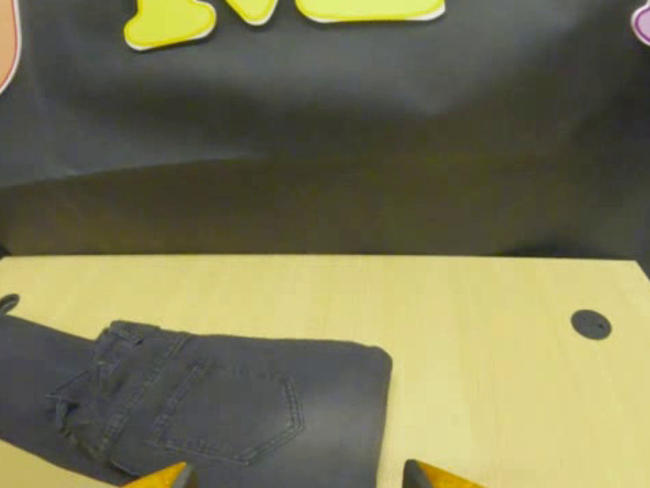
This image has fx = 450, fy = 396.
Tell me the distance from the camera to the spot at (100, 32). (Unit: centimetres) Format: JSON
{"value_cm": 45.0}
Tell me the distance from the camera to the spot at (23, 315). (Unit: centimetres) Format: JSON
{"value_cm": 55.7}
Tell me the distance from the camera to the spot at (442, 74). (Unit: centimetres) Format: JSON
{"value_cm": 43.6}
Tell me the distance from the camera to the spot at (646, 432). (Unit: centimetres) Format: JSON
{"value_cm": 31.0}
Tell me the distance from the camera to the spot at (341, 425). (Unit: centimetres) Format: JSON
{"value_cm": 33.4}
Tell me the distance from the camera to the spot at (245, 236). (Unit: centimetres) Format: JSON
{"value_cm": 61.8}
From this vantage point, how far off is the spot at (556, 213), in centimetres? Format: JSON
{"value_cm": 52.2}
